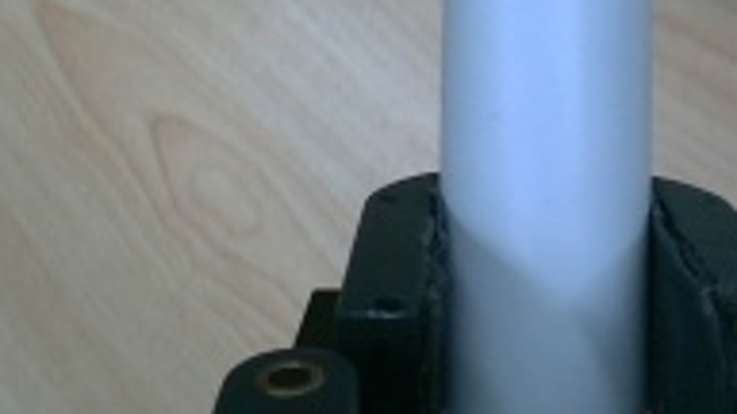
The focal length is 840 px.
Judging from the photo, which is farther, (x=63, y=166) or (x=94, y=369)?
(x=63, y=166)

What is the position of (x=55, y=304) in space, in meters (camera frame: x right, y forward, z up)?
(-0.078, 0.221, -0.025)

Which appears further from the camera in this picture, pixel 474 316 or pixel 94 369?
pixel 94 369

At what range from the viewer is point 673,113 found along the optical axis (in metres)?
0.204

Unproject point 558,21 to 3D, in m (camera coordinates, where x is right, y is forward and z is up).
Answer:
(0.020, 0.087, 0.020)

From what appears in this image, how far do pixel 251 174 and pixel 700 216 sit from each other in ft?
0.489

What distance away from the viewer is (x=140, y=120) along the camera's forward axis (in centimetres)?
23.5

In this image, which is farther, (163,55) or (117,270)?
(163,55)

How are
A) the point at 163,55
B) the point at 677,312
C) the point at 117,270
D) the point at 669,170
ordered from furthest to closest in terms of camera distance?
the point at 163,55 → the point at 117,270 → the point at 669,170 → the point at 677,312

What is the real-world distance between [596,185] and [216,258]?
14.3 cm

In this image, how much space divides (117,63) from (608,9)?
0.184m

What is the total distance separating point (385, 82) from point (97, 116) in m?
0.080

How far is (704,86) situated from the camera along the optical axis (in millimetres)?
204

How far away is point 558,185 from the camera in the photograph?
0.088 metres

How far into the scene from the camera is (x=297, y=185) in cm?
21.8

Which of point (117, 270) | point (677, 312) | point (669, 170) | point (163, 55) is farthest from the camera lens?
point (163, 55)

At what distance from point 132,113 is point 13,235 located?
4.4 centimetres

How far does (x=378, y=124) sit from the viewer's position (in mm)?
220

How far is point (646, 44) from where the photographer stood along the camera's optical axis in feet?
0.298

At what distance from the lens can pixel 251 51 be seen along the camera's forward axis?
9.27 inches

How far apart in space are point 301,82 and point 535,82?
0.147m

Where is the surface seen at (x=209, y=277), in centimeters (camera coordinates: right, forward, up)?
(-3.9, 21.5, -1.8)

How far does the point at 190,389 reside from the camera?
20.6 centimetres
